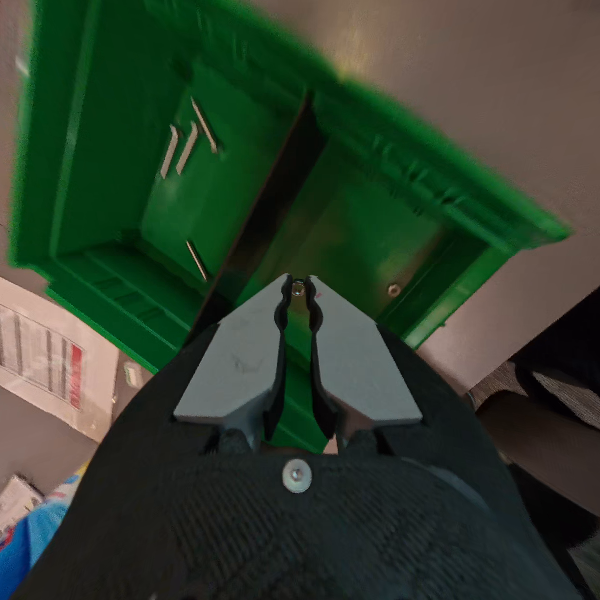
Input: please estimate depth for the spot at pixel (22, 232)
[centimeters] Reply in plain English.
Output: The spot at pixel (22, 232) sits 18.6 cm from the camera.
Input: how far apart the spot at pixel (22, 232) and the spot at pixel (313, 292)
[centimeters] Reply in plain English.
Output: The estimated distance from the spot at pixel (313, 292) to the spot at pixel (22, 232) is 22.7 cm.
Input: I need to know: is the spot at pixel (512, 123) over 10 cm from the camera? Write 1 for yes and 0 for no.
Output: 1
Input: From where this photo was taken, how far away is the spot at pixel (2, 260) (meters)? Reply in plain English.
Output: From the viewpoint of this photo, the spot at pixel (2, 260) is 0.344 m away.
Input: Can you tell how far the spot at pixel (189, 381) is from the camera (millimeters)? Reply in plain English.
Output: Relative to the camera, the spot at pixel (189, 381) sits at a depth of 73 mm.
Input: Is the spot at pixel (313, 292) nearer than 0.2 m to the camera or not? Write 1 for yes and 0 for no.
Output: 1
